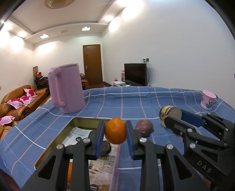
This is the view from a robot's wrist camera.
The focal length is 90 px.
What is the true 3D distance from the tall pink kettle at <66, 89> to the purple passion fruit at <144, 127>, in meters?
approximately 0.325 m
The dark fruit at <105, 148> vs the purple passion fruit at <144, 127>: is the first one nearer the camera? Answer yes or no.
yes
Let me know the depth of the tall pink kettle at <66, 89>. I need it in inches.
approximately 13.1 in
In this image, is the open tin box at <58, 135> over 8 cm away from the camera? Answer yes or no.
yes
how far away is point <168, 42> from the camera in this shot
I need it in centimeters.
approximately 99.7 cm
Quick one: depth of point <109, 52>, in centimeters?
approximately 319.5 cm
